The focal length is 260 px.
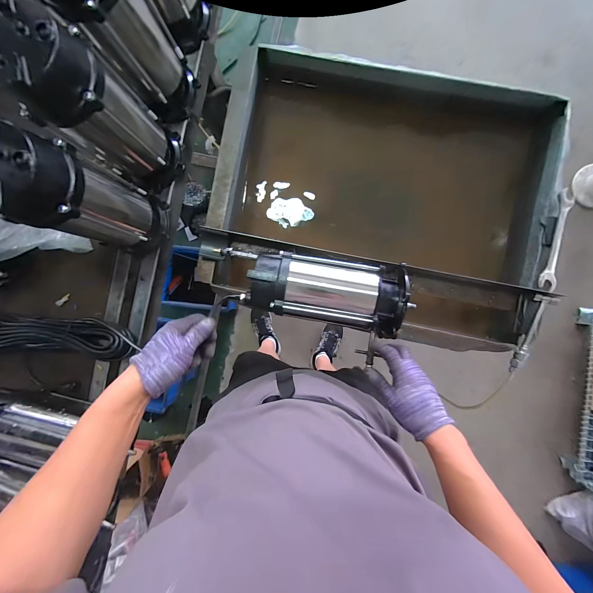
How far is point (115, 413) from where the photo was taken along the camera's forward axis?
12.37 inches

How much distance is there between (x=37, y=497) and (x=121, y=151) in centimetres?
53.7

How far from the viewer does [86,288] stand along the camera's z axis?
2.017 ft

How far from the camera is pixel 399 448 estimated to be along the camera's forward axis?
14.45 inches

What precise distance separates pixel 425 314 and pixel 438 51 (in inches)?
55.71

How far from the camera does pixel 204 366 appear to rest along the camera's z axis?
4.019ft

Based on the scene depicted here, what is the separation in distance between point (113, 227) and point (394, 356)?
0.544 m

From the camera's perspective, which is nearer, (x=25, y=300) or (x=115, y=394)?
(x=115, y=394)

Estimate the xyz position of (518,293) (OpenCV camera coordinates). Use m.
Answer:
(0.478, -0.008, 0.556)

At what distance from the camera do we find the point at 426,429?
15.26 inches

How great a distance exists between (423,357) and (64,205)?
5.076 ft

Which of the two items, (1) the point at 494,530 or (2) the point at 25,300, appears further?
(2) the point at 25,300

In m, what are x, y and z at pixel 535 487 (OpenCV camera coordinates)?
(1.264, 1.011, 1.370)

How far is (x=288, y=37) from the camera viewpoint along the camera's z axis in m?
1.376

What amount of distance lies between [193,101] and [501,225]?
2.835ft

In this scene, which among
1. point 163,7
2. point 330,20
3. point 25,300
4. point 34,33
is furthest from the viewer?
point 330,20

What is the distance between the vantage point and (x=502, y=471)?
1.434 meters

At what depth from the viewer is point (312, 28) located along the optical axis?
4.715ft

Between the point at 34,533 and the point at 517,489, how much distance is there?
2040 mm

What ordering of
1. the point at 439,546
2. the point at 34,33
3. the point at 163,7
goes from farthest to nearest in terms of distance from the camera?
the point at 163,7 > the point at 34,33 > the point at 439,546

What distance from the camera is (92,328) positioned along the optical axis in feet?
1.871

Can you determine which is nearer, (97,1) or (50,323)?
(97,1)

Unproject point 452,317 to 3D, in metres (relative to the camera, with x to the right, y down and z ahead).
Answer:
(0.464, 0.063, 0.769)
